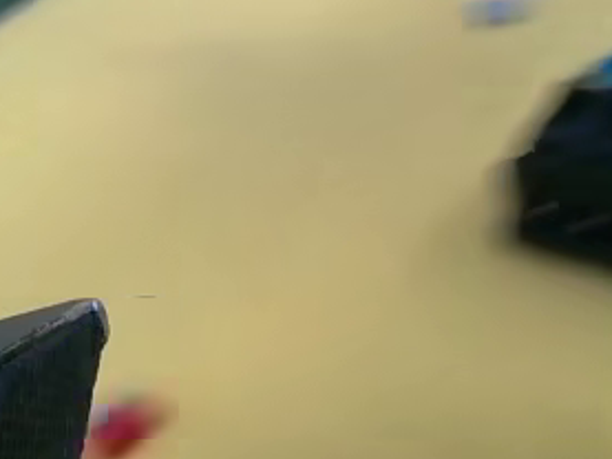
how far past the spot at pixel (40,385) is the spot at pixel (100,323), depth-wise
Reply in plain English.
About 20 mm.
How far from the camera would you say the spot at pixel (1,389) is? Reply in plain English.
I'd estimate 73 mm.
Between the spot at pixel (60,400) and the spot at pixel (100,323), how far is it? Reply in plain English.
Roughly 16 mm.
